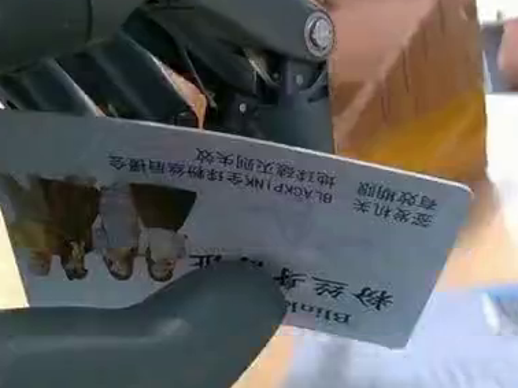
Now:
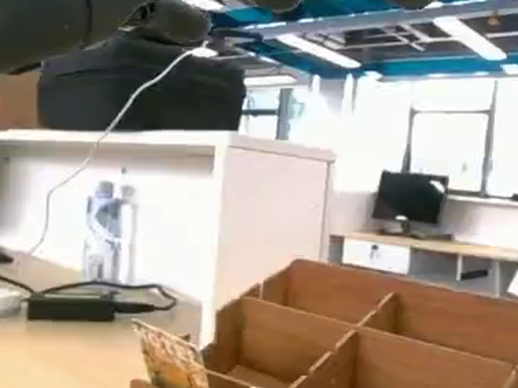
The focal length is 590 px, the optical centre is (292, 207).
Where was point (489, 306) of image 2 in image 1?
out of view
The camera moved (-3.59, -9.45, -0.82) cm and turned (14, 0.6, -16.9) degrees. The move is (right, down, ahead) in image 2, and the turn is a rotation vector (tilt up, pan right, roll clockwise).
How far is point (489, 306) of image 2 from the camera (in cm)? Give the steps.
Match in image 1: out of view, so can't triangulate
Estimated depth ~ 37.6 cm
